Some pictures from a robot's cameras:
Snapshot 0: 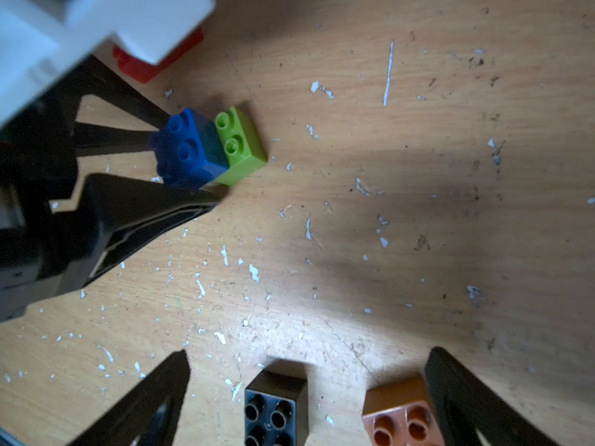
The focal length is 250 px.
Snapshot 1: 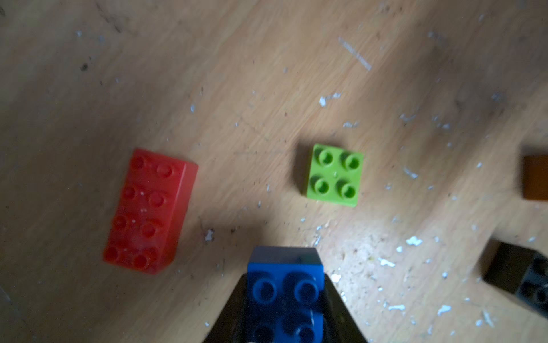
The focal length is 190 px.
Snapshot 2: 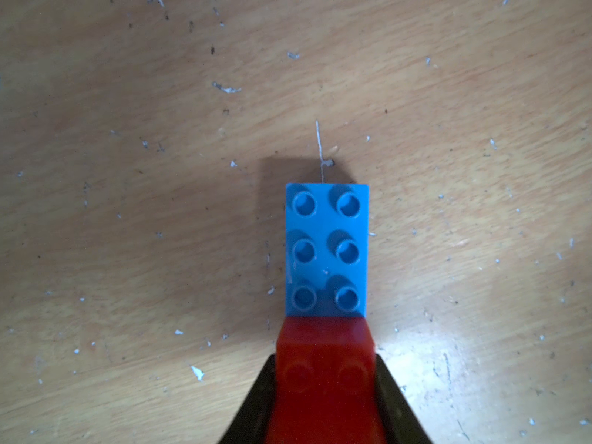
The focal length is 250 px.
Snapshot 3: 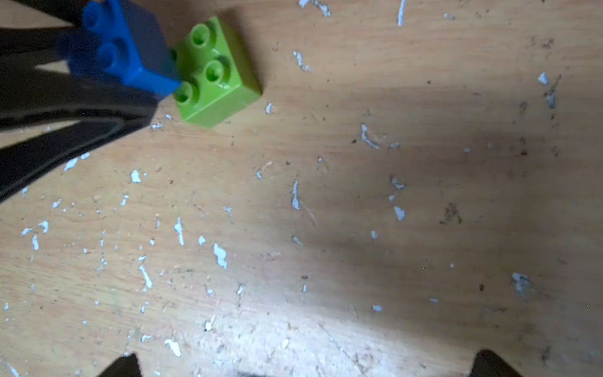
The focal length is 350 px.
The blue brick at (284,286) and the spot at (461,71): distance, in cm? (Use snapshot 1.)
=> approx. 18.9 cm
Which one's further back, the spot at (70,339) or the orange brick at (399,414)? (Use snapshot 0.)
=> the spot at (70,339)
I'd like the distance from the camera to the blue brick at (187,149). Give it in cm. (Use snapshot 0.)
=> approx. 13.6 cm
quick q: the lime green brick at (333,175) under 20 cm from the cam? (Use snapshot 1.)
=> yes
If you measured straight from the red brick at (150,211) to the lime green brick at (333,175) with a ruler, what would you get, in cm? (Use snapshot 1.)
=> approx. 10.7 cm
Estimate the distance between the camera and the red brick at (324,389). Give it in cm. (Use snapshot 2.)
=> approx. 7.5 cm
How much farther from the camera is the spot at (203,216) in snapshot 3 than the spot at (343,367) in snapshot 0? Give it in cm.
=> 2.4 cm
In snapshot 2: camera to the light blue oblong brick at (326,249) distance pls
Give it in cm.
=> approx. 8.9 cm
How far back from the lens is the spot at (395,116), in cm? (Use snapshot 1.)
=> approx. 13.9 cm
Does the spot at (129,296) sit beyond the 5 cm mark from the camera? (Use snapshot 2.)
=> yes
